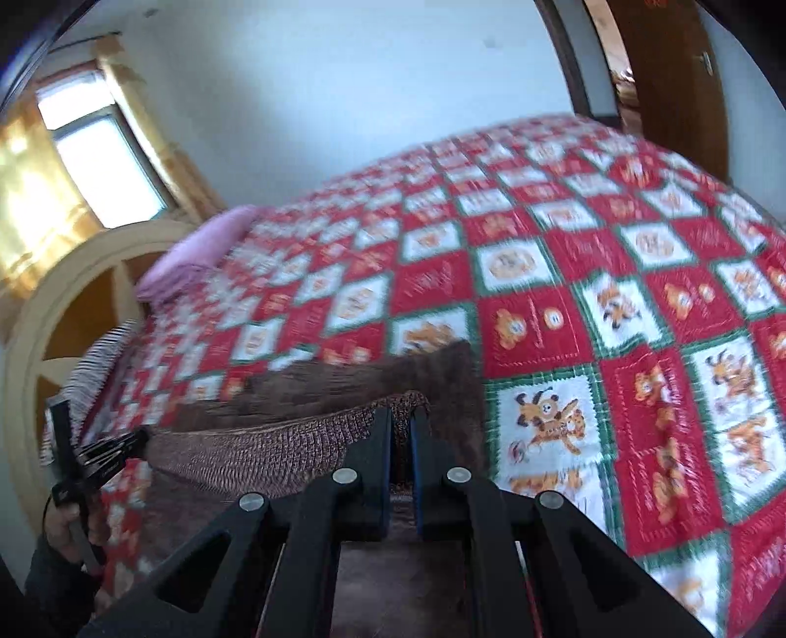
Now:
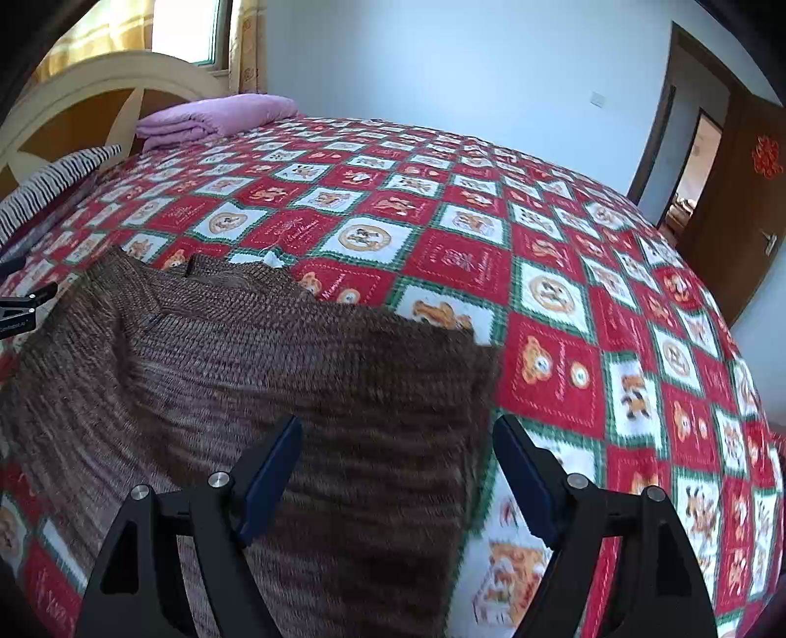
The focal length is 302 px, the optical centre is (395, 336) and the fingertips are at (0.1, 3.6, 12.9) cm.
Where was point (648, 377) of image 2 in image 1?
[626, 281]
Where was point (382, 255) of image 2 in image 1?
[372, 311]
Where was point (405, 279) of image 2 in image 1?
[393, 321]
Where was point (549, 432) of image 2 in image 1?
[539, 378]
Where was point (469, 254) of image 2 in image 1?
[434, 271]
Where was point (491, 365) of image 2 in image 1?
[463, 355]
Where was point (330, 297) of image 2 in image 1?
[347, 361]
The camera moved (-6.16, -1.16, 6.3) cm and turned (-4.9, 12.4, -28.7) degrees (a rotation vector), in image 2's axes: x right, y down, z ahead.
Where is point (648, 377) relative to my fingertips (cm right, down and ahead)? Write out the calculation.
Match in image 1: (626, 281)
Lens distortion: too large to triangulate
Depth by eye: about 20.9 cm
Right of the camera: about 23.9 cm
Down from the camera: about 3.9 cm
From the fingertips = (right, down, depth) - fingertips = (23.9, 3.9, 20.9) - (0.1, 3.6, 12.9) = (23.8, 0.3, 8.0) cm
Would closing now pinch that exact spot? no
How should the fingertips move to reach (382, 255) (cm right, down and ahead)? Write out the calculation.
Match in image 1: (372, 311)
Lens distortion: small
With the camera's turn undone = (372, 311) rotated by (4.9, -12.4, 28.7) degrees = (329, 259)
Disparity in x = 329 - 382 = -53 px
Pixels from centre = 329 - 395 = -66 px
Depth = (focal length * move right - pixels from centre * move ahead) / disparity = (302 * (-6.16) - (-66) * 6.3) / (-53) = (-1860.32 - (-415.8)) / (-53) = -1444.52 / (-53) = 27.3 cm
Right of the camera: about -1.2 cm
Down from the camera: about -7.5 cm
From the fingertips = (right, down, depth) - fingertips = (-1.2, -7.5, 27.3) - (0.1, 3.6, 12.9) = (-1.3, -11.1, 14.4) cm
Would closing now pinch that exact spot? no
